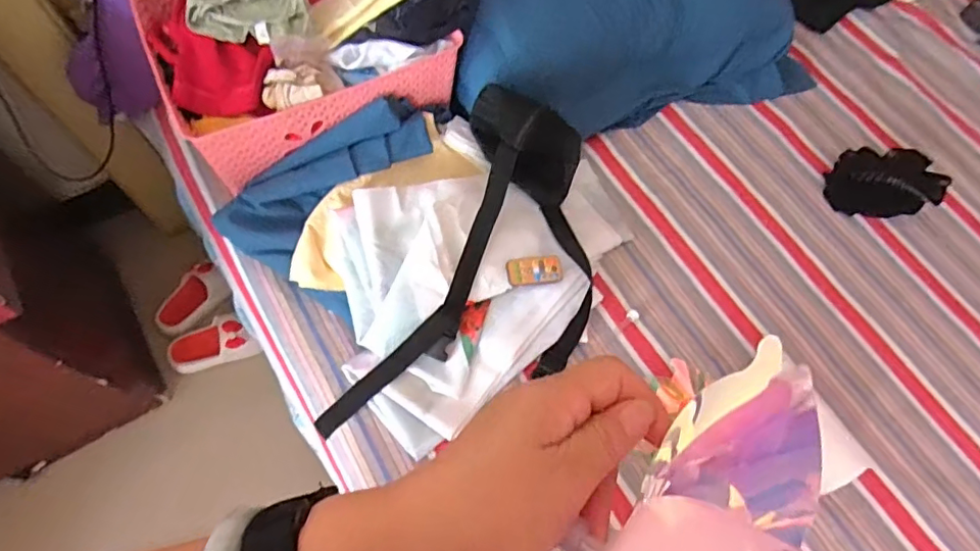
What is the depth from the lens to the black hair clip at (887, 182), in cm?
99.4
